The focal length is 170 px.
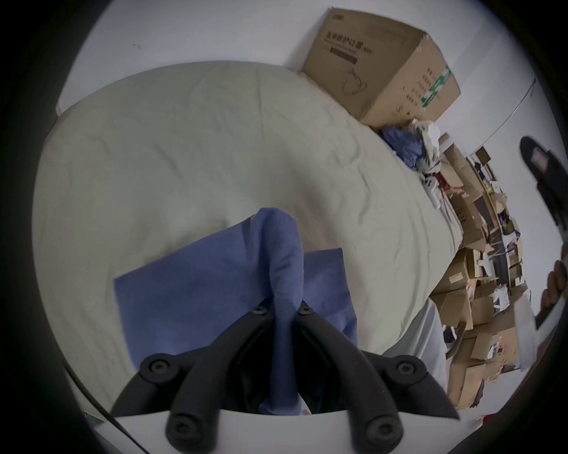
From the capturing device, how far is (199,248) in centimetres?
15.2

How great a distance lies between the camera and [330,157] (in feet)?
1.10

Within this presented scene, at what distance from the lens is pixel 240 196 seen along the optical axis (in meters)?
0.23

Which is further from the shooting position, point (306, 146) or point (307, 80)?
point (307, 80)

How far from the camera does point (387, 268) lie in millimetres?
263

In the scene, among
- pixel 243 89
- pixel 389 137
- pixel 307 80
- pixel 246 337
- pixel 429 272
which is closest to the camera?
pixel 246 337

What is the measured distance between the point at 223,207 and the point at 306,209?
12.3 centimetres

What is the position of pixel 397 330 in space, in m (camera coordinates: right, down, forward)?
(0.203, 0.185, 0.218)

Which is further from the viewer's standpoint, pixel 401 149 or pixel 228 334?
pixel 401 149

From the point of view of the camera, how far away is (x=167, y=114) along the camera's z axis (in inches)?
10.26

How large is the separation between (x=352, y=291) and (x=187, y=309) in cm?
21.6

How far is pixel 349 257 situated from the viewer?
0.25 metres

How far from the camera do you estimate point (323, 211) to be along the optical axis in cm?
26.6

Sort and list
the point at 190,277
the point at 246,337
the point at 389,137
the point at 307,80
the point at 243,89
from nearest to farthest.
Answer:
the point at 246,337 → the point at 190,277 → the point at 243,89 → the point at 389,137 → the point at 307,80

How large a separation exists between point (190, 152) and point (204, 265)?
0.659ft

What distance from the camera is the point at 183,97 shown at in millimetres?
301

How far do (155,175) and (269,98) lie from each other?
0.38 m

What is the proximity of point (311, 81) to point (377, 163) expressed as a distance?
0.61 m

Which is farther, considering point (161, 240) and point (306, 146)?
point (306, 146)

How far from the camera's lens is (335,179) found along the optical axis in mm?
310

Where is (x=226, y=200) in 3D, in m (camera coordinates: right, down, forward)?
(-0.080, -0.038, 0.222)

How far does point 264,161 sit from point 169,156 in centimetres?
16.6

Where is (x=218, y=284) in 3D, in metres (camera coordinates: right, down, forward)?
(-0.065, 0.057, 0.153)
